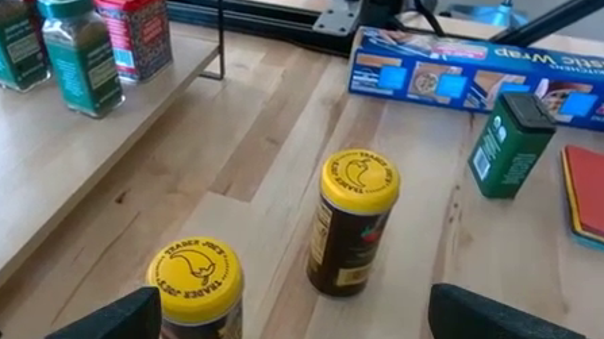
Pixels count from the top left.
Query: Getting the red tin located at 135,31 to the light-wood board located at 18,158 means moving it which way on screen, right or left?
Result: left
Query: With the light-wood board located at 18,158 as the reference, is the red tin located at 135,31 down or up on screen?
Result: up
